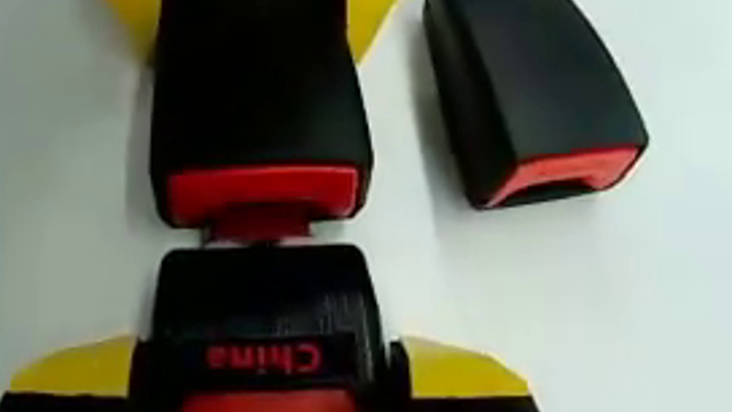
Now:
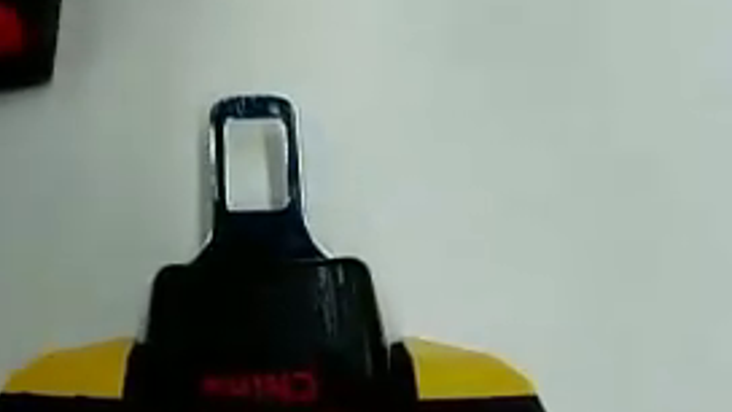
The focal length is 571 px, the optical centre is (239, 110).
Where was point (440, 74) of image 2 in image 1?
[696, 347]
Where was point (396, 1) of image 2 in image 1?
[664, 275]
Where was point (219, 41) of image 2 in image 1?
[529, 343]
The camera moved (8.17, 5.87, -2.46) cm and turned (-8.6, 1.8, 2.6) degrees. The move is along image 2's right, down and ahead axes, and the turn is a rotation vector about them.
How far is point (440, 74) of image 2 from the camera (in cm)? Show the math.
Match in image 1: (696, 347)
Lens distortion: too large to triangulate
Depth ~ 16.1 cm
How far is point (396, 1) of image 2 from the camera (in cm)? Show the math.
Match in image 1: (664, 275)
Lens distortion: too large to triangulate
Depth ~ 17.2 cm
